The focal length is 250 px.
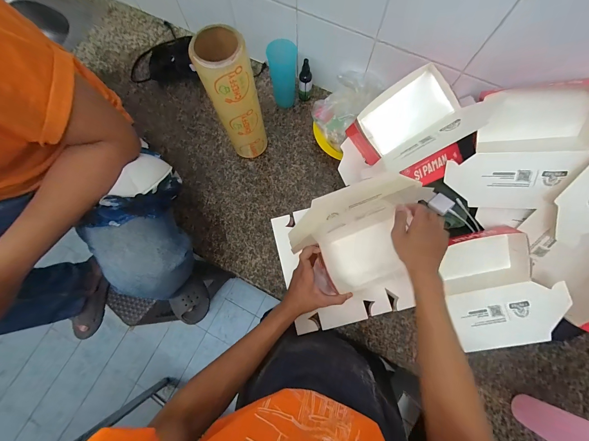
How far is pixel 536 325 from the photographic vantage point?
0.524 m

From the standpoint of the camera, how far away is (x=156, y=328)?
1.384 metres

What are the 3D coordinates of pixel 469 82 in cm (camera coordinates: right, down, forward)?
(38.1, -30.2, 54.3)

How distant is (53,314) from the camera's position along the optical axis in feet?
2.455

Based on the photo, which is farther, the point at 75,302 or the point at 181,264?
the point at 75,302

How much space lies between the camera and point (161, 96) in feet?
2.521

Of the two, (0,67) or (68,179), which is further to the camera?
(68,179)

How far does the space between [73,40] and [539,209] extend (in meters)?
1.445

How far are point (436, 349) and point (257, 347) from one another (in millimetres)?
294

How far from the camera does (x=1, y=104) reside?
0.330m

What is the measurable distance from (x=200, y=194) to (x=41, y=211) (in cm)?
33.8

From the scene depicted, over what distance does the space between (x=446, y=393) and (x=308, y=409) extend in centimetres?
18.3

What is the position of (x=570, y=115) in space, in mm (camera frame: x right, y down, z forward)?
(524, -200, 474)

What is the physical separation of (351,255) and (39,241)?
1.801 feet

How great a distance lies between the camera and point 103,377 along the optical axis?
1348 millimetres

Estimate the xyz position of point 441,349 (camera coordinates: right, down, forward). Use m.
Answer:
(0.207, 0.181, 0.349)

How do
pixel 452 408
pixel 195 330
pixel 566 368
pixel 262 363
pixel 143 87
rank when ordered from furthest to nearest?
pixel 195 330 → pixel 143 87 → pixel 566 368 → pixel 262 363 → pixel 452 408

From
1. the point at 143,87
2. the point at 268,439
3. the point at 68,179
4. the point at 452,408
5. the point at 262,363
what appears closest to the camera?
the point at 268,439

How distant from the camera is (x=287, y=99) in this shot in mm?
706

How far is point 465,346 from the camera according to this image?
542 millimetres

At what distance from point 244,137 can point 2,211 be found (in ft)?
1.656

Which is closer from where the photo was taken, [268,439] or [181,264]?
[268,439]

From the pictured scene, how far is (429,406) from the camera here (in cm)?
33.4
